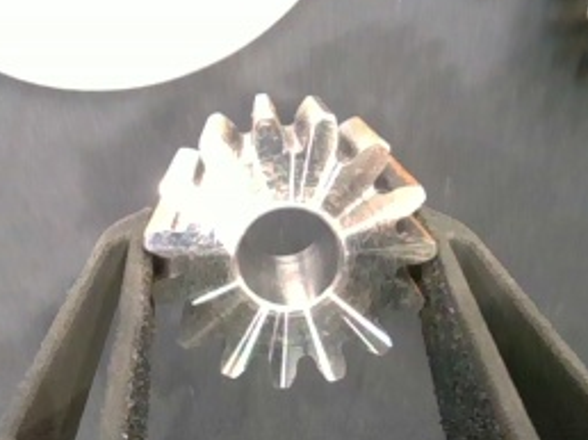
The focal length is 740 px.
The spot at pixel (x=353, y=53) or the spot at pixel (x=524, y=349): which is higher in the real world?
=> spot at pixel (x=524, y=349)
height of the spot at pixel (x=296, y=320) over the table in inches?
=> 3.5
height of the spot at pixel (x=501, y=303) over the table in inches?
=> 3.8
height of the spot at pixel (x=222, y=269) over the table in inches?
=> 3.5
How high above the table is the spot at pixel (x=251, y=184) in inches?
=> 3.5
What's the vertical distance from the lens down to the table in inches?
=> 7.6
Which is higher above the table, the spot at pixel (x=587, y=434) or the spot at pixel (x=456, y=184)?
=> spot at pixel (x=587, y=434)
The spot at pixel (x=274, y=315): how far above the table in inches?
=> 3.4
